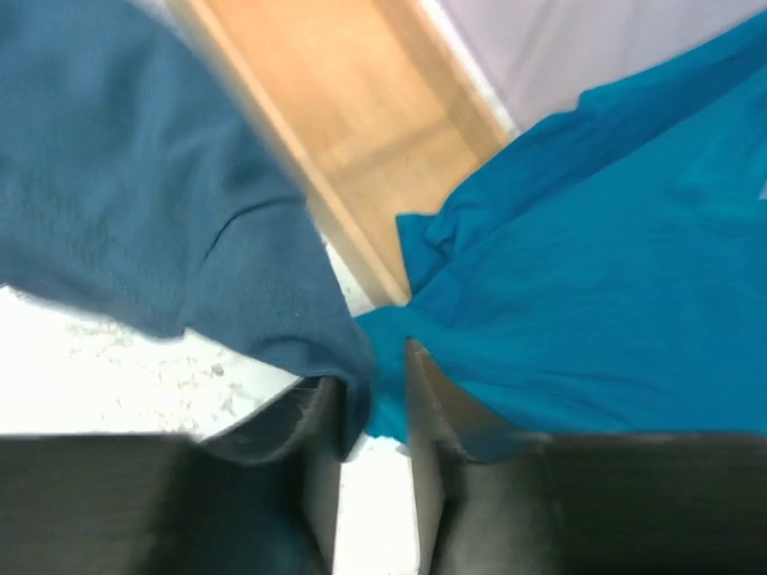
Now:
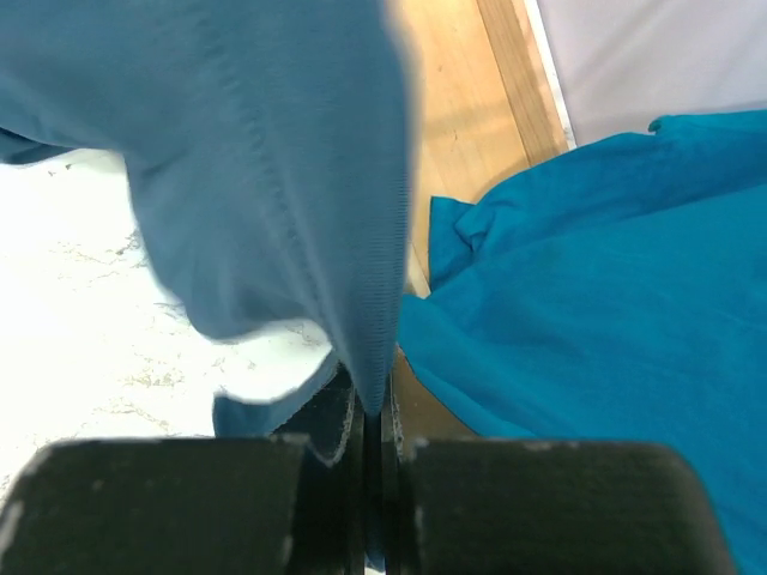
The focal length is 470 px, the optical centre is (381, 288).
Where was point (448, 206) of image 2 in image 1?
[413, 221]
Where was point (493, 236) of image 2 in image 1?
[461, 238]
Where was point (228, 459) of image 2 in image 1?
on the gripper
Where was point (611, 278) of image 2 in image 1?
[554, 239]
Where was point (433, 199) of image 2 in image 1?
[397, 218]
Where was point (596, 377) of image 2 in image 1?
[542, 323]
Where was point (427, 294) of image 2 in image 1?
[406, 301]
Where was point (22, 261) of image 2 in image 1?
[36, 347]
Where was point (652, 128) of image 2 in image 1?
[578, 105]
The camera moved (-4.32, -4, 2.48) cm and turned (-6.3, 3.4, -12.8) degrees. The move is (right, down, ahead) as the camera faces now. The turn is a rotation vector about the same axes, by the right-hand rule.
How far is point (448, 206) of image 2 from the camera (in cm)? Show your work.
Same point in image 1: (413, 221)
Lens distortion: small
With the camera's turn undone = (413, 221) rotated by (6.3, -3.4, 12.8) degrees = (406, 174)
Disparity in x = 406 − 448 = -42 px
Pixels from centre = 406 − 381 = 25 px
Depth = (focal length × move right − pixels from centre × move ahead) / disparity = (470 × (-4.32) − 25 × 2.48) / (-42) = (-2030.4 − 62) / (-42) = -2092.4 / (-42) = 49.8 cm
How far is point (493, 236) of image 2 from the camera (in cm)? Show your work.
Same point in image 1: (461, 238)
Lens distortion: small
With the camera's turn undone = (461, 238) rotated by (6.3, -3.4, 12.8) degrees = (449, 202)
Disparity in x = 449 − 493 = -44 px
Pixels from centre = 449 − 381 = 68 px
Depth = (focal length × move right − pixels from centre × move ahead) / disparity = (470 × (-4.32) − 68 × 2.48) / (-44) = (-2030.4 − 168.64) / (-44) = -2199.04 / (-44) = 50.0 cm
